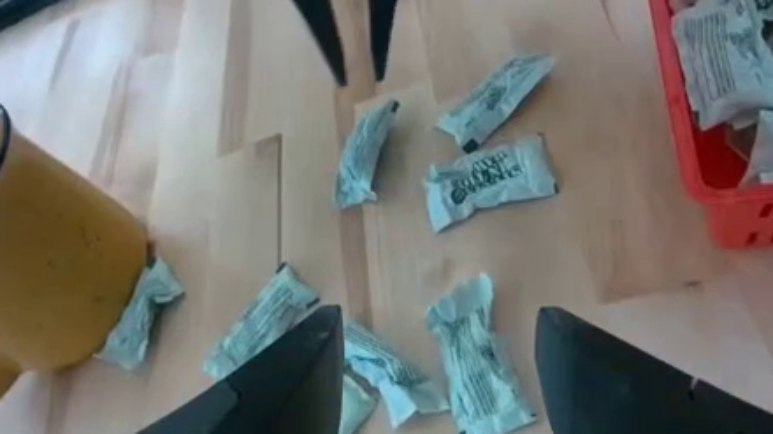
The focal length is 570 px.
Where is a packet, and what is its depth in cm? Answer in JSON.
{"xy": [503, 174], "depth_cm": 24.0}
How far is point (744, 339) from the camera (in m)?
0.180
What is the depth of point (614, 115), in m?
0.239
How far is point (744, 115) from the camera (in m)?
0.186
